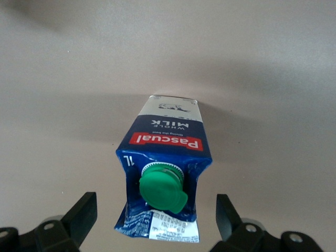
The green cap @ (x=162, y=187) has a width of 1.2 inches.
